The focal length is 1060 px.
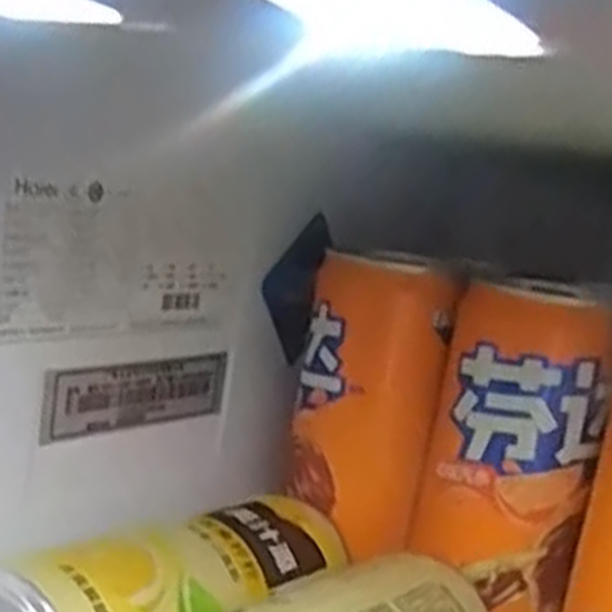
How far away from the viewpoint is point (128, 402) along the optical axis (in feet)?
1.19

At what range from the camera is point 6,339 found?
0.31 m

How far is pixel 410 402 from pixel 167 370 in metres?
0.09

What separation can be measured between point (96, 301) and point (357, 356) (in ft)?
0.32

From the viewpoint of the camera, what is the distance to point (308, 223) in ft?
1.44

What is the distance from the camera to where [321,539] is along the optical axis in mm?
370

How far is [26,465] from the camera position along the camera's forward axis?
1.085 feet

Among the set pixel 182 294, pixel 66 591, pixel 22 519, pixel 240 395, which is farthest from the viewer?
pixel 240 395

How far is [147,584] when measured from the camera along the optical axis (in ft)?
0.95

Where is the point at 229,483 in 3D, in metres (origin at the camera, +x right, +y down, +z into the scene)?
(-0.030, 0.070, 0.414)

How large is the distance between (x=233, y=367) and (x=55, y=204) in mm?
120

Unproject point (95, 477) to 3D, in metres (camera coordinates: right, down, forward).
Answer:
(-0.071, 0.058, 0.350)

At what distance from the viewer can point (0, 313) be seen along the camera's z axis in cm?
30.6

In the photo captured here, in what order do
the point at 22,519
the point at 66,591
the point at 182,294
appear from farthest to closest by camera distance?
the point at 182,294
the point at 22,519
the point at 66,591

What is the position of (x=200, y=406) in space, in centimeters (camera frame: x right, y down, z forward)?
(-4.0, 3.8, 39.9)

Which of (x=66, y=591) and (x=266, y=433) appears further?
(x=266, y=433)

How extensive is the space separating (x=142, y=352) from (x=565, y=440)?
0.470 feet

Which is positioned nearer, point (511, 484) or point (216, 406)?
point (511, 484)

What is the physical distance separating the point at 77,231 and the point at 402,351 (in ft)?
0.41

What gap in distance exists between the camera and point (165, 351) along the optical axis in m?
0.38

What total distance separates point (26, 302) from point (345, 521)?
0.482 ft

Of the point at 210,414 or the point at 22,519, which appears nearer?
the point at 22,519

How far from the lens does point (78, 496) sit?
0.34m
